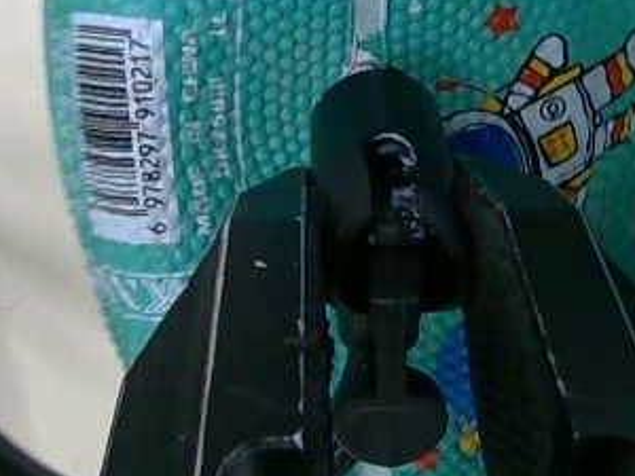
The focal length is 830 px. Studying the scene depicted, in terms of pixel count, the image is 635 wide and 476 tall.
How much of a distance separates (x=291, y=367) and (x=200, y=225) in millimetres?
56

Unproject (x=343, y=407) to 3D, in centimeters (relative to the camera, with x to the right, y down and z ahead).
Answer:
(0.3, 1.9, 9.6)

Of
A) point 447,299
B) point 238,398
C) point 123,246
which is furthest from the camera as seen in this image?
point 123,246

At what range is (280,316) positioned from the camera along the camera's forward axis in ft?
0.232

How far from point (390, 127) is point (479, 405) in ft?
0.107

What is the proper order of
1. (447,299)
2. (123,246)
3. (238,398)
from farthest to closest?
(123,246)
(447,299)
(238,398)

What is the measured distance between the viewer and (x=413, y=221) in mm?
89

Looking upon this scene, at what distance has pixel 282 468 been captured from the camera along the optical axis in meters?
0.062

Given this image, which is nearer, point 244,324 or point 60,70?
point 244,324

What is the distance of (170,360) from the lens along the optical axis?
0.227 ft

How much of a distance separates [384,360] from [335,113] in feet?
0.104

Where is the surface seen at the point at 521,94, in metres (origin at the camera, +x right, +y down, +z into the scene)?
(0.028, -0.020, 0.114)

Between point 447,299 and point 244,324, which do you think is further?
point 447,299

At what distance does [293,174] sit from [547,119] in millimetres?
41

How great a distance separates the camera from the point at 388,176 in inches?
3.68

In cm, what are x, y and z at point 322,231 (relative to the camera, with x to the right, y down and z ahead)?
(0.1, -0.1, 9.0)

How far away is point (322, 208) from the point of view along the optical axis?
92mm

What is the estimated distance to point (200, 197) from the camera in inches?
4.64

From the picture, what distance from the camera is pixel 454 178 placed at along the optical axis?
0.320 ft

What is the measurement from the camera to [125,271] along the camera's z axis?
0.123 metres

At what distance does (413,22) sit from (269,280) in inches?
2.03

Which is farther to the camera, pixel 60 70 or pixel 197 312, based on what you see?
pixel 60 70
